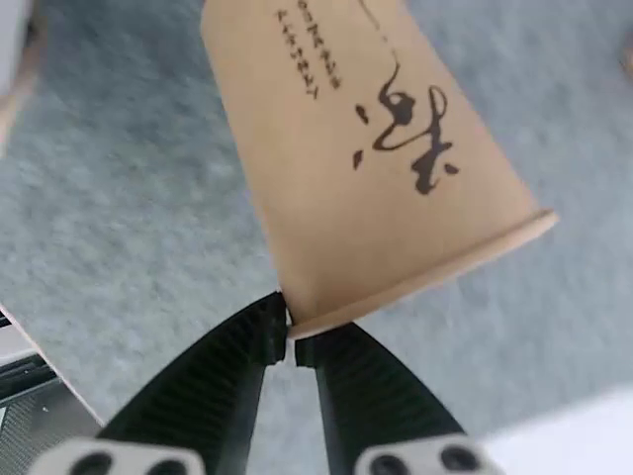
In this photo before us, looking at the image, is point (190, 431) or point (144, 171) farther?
point (144, 171)

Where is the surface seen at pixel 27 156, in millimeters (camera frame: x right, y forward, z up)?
(-125, 198, 33)

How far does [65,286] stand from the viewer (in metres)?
0.233

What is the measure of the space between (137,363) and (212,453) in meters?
0.214

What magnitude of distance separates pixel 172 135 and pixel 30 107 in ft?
0.190

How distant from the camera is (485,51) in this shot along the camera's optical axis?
0.233m

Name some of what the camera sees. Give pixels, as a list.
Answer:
- paper cup (376, 148)

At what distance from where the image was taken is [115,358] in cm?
26.6

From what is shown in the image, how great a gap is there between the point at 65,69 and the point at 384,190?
0.525 feet

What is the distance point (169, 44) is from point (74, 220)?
95 millimetres

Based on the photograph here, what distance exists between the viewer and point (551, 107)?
0.262 m

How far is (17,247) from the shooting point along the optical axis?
21.7 centimetres

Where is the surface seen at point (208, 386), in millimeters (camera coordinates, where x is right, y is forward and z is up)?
(-22, 95, -33)

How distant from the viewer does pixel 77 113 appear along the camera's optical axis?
0.200 meters

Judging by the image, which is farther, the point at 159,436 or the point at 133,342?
the point at 133,342

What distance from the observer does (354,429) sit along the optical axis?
8.7cm

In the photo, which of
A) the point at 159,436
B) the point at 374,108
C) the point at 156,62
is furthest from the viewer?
the point at 156,62

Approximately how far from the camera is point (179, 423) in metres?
0.085
